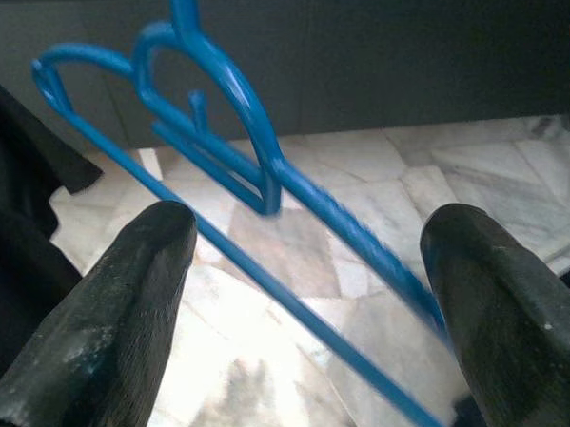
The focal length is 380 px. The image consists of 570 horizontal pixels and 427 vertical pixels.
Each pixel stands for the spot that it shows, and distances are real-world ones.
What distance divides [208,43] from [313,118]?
0.71 meters

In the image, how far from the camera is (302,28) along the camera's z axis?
0.63 metres

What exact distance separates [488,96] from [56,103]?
2.850ft

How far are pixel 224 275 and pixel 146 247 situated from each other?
80.8cm

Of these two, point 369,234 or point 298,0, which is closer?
point 369,234

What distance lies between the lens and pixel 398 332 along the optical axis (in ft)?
2.65

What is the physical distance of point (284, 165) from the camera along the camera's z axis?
0.11 m

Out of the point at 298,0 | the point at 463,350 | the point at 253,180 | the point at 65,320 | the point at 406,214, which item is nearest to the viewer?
the point at 65,320

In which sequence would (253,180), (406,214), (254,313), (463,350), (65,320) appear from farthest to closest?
(406,214), (254,313), (253,180), (463,350), (65,320)

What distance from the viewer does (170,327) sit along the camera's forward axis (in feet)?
0.28

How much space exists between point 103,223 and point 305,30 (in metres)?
0.64

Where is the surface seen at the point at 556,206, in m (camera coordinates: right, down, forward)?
(0.716, -0.017, 1.012)

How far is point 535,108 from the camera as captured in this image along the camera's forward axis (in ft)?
2.90

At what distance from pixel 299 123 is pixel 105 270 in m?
0.77

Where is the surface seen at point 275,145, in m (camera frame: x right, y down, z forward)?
(-0.003, -0.019, 0.110)

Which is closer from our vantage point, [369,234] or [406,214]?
[369,234]

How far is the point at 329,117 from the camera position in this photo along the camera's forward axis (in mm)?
811

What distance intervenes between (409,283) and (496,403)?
0.03 meters

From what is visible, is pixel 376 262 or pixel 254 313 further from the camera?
pixel 254 313

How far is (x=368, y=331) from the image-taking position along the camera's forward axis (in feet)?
2.64

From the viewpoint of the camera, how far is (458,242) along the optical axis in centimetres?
8.4

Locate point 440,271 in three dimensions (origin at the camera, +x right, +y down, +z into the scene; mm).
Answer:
(37, 14, 92)

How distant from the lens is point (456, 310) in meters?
0.08
